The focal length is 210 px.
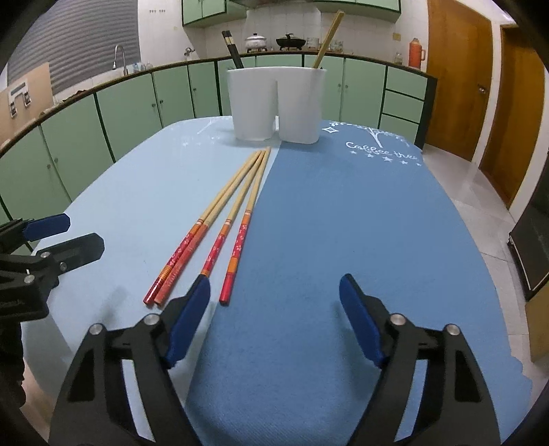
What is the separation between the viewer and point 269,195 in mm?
213

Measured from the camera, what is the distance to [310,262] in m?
0.152

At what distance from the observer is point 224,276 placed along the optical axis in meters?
0.144

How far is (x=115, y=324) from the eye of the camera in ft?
0.355

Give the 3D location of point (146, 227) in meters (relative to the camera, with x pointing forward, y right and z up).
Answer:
(0.183, -0.129, -0.003)

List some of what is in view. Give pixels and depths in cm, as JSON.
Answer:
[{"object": "white holder", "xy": [276, 102], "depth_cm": 28.6}, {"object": "red-handled chopsticks", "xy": [224, 233], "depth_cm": 17.0}, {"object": "blue mat", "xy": [343, 223], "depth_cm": 18.2}]

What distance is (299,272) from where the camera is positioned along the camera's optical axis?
14.6 cm

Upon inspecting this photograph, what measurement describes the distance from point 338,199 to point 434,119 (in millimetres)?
2528

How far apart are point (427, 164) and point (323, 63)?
125.4 centimetres

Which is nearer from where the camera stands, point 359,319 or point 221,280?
point 359,319

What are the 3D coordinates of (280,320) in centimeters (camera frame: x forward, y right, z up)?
(12.0, 0.4, -5.9)

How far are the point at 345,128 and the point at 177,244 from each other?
372mm

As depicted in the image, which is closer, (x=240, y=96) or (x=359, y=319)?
(x=359, y=319)

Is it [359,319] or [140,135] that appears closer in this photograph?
[359,319]

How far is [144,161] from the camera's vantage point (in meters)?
0.303

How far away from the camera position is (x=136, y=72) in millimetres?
962

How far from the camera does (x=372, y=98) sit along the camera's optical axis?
1.441 m

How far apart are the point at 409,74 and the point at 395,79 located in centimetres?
14.7
